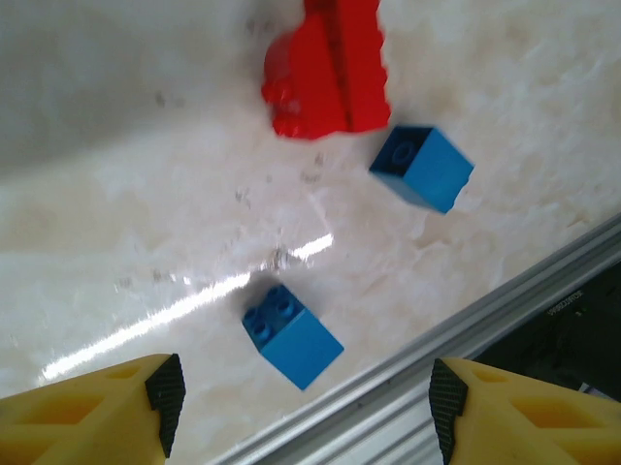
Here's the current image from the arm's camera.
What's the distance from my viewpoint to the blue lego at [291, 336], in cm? 18.7 centimetres
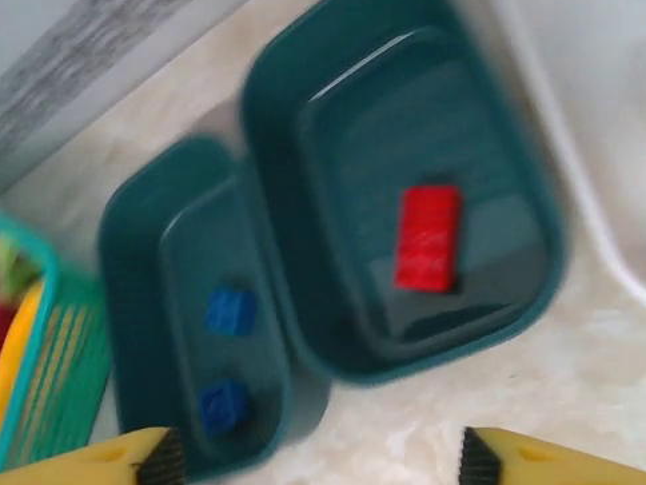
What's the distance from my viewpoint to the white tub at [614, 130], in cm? 29.3 centimetres
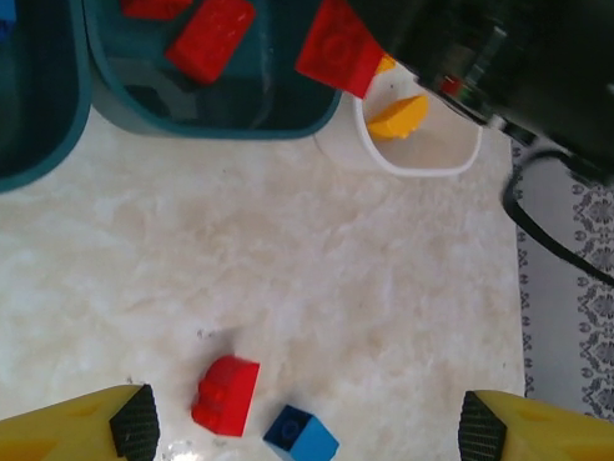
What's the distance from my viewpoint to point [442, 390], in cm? 50.0 centimetres
